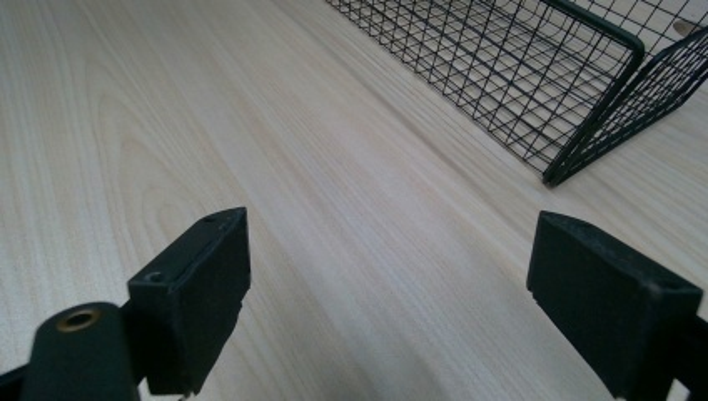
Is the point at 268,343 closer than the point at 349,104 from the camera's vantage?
Yes

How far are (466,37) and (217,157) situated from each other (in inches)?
8.09

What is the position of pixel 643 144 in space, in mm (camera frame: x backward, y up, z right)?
(-218, 34, 176)

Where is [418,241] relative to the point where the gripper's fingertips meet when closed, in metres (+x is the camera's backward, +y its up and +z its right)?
(-0.053, -0.012, 0.021)

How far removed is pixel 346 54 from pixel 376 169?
106 mm

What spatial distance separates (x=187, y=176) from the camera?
0.584 feet

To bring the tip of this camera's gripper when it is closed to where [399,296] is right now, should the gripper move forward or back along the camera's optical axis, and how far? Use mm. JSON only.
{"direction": "forward", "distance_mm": 37}

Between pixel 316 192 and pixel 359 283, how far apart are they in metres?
0.051

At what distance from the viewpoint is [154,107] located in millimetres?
206

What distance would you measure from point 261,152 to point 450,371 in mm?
135

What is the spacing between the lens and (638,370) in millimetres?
65

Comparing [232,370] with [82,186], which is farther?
[82,186]

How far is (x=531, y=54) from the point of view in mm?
269

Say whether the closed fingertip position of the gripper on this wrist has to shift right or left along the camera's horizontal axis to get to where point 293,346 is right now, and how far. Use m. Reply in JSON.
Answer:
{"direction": "left", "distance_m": 0.031}

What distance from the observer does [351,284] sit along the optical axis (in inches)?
5.93

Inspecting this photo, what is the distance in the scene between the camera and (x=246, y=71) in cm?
23.1

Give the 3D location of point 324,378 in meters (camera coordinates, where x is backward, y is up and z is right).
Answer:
(-0.129, -0.064, -0.010)

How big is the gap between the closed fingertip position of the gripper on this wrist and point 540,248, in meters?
0.044

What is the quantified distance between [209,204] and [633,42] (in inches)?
7.23

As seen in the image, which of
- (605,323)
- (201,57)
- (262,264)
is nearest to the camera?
(605,323)

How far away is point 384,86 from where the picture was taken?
9.14 inches

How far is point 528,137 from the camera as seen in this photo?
8.40 inches

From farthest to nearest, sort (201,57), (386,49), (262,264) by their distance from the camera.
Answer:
(386,49), (201,57), (262,264)

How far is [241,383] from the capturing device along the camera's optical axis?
0.126 m

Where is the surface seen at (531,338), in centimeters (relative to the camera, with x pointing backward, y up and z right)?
(-14.2, -5.5, 7.0)

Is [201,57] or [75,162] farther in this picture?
[201,57]
